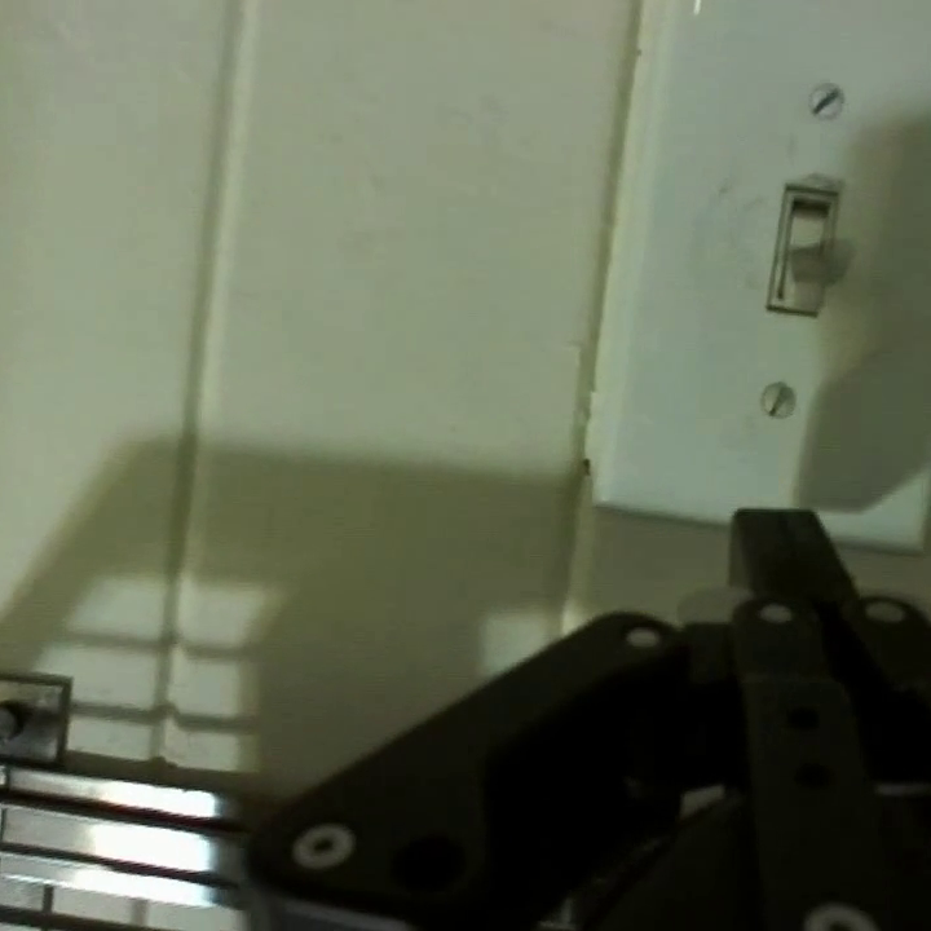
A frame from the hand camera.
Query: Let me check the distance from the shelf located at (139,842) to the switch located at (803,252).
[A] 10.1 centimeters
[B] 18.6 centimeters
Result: B
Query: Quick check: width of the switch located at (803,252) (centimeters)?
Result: 1.3 centimeters
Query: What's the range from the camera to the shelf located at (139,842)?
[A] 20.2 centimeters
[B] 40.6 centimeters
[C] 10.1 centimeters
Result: A
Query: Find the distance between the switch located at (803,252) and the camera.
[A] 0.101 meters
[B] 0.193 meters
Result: B
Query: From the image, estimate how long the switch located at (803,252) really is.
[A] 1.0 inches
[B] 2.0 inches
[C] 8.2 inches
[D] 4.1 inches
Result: A
